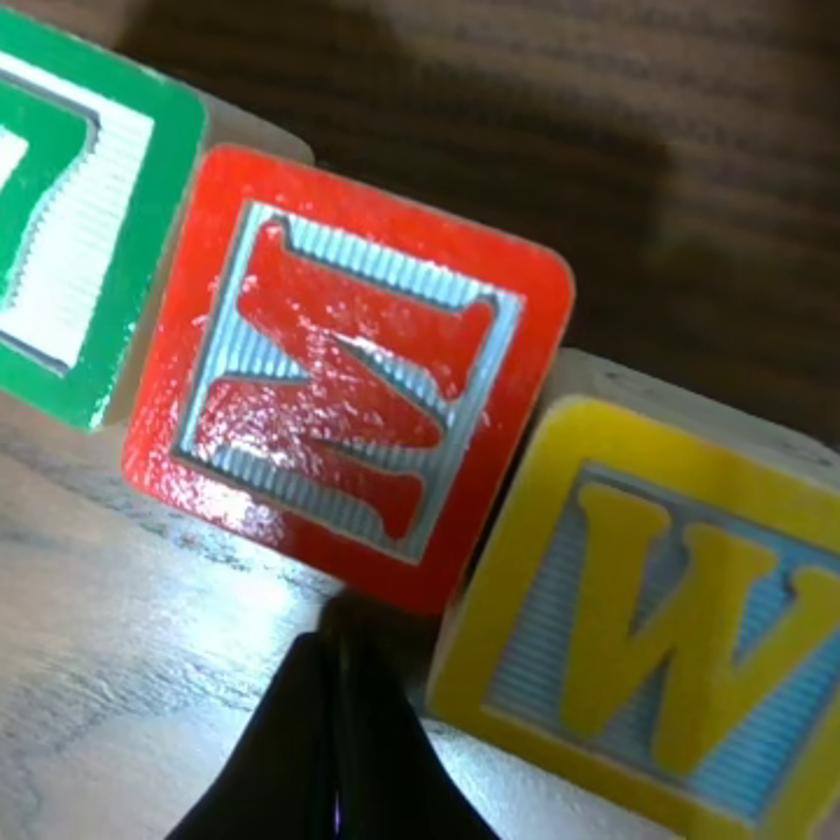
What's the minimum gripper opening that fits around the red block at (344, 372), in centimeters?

roughly 3.0 centimeters

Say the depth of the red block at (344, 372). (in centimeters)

It's about 5.9 centimeters away.

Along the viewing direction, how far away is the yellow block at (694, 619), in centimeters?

Roughly 5.5 centimeters from the viewpoint.

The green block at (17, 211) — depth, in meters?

0.063 meters from the camera.

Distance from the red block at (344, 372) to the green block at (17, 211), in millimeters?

My estimate is 31 millimeters.

